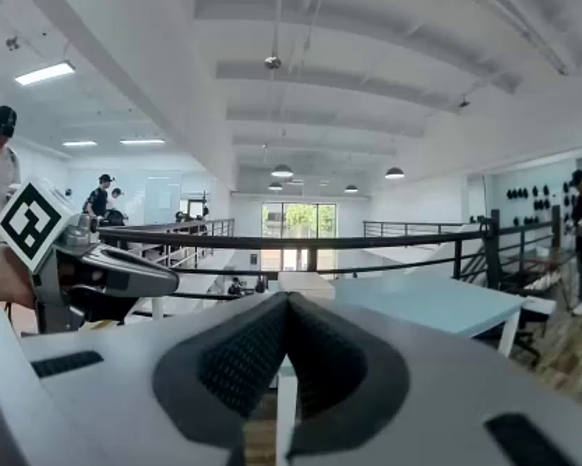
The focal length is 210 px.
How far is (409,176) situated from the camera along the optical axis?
5.81m

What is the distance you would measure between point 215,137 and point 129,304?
4549mm

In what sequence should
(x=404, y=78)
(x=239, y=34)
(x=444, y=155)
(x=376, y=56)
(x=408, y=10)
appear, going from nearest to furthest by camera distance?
1. (x=408, y=10)
2. (x=239, y=34)
3. (x=376, y=56)
4. (x=404, y=78)
5. (x=444, y=155)

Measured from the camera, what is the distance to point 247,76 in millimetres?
2998

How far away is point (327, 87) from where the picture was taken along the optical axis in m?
3.26

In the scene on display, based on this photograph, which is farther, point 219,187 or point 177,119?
point 219,187

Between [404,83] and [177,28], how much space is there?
12.928 ft

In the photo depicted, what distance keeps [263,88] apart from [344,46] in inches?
71.81

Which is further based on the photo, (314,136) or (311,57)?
(314,136)

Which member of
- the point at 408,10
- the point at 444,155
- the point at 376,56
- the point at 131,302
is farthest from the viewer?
the point at 444,155

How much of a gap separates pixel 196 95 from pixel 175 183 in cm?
268.7

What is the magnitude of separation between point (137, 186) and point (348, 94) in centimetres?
537.1

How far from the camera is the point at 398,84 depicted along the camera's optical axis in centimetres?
321.7

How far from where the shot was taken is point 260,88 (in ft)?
11.68

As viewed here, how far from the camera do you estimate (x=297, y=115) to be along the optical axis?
4.60 metres

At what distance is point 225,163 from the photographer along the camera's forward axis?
5132mm

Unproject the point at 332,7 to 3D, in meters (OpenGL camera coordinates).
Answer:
(0.528, 2.654, -1.626)

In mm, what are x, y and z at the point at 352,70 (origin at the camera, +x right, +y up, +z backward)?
(1122, 2833, -2965)

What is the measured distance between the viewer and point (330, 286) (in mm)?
1030

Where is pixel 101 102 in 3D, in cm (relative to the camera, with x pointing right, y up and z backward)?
(-422.2, 265.1, -308.4)

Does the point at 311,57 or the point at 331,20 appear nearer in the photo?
the point at 331,20

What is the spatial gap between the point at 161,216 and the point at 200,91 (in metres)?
3.27

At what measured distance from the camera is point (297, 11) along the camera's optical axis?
1658 mm
